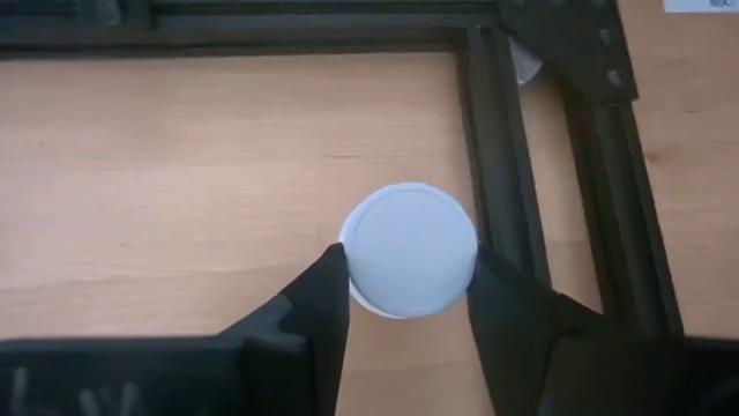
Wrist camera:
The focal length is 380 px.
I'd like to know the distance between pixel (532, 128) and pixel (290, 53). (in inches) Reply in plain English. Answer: 4.8 inches
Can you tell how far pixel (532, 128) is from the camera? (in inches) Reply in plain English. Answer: I'd estimate 7.2 inches.
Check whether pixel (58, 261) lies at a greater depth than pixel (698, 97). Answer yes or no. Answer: no
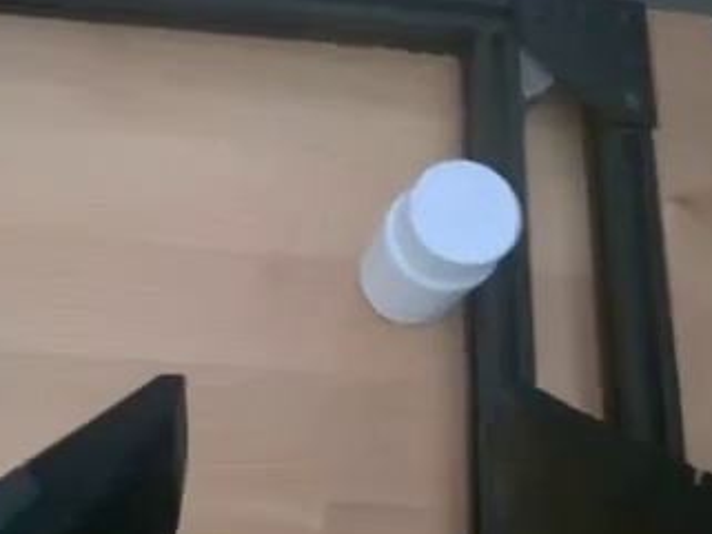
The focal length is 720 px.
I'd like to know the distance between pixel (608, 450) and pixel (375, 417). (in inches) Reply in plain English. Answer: 7.9 inches
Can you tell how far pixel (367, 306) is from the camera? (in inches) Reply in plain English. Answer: I'd estimate 11.4 inches.
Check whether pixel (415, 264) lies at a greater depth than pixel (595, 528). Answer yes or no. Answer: yes
